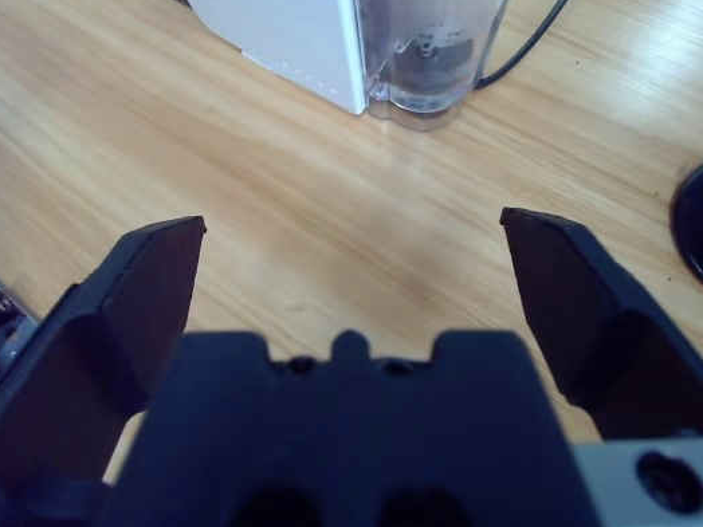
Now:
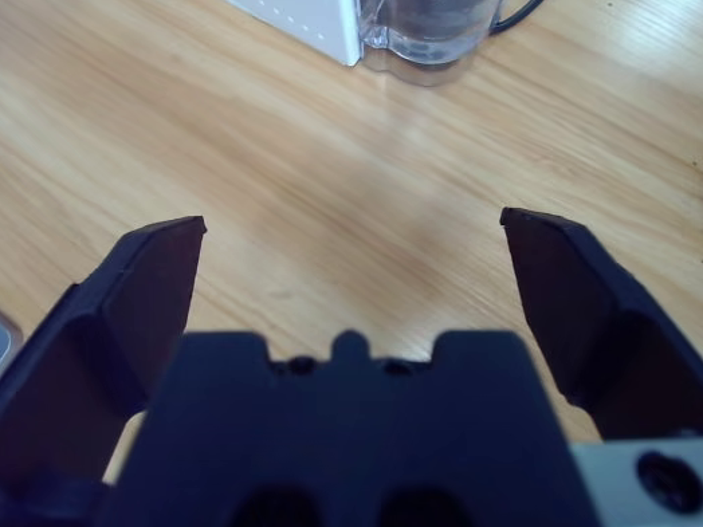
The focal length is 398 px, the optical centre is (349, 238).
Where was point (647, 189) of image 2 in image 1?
[616, 217]
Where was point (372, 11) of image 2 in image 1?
[375, 71]
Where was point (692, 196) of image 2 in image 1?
[656, 222]
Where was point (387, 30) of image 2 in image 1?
[387, 86]
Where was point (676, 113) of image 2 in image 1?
[639, 152]
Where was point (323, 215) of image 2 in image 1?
[334, 238]
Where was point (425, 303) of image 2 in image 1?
[423, 316]
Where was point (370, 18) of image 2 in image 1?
[374, 76]
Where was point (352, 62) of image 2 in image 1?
[359, 111]
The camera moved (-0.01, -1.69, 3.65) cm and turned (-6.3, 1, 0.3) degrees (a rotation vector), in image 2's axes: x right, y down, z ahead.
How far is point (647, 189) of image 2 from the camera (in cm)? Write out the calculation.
In image 1: (616, 217)
Lens distortion: small
With the camera's turn undone = (616, 217) rotated by (6.3, -1, -0.3) degrees = (609, 172)
Shift in x = 609 - 647 = -38 px
Pixels from centre = 609 - 349 = 260 px
Depth = (focal length · move right - pixels from centre · move ahead) / shift = (398 · (-0.01) - 260 · 3.65) / (-38) = (-3.98 - 949) / (-38) = -952.98 / (-38) = 25.1 cm
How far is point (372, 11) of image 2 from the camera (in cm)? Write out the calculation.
In image 1: (375, 71)
Lens distortion: small
With the camera's turn undone = (375, 71) rotated by (6.3, -1, -0.3) degrees = (368, 17)
Shift in y = 17 - 11 = 6 px, too small to triangulate
Depth by eye ≈ 21.7 cm
